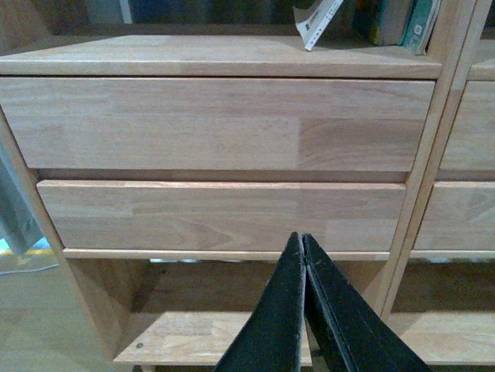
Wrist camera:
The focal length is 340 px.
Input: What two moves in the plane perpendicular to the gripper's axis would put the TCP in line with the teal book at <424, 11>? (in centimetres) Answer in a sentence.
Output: To center the teal book at <424, 11> on the tool axis, the gripper moves 18.9 centimetres to the right and 3.8 centimetres up.
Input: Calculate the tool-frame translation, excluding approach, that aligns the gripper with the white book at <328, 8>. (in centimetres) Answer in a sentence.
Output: In gripper coordinates, pointing the fingers straight at the white book at <328, 8> calls for a shift of 6.8 centimetres to the right and 3.9 centimetres up.
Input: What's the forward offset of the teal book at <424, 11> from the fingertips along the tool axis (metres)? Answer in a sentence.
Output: The fingertips would draw level with the teal book at <424, 11> after a forward move of 0.389 metres.
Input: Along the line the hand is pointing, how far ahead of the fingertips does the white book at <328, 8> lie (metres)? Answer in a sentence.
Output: The remaining forward travel before the fingers are even with the white book at <328, 8> is 0.400 metres.
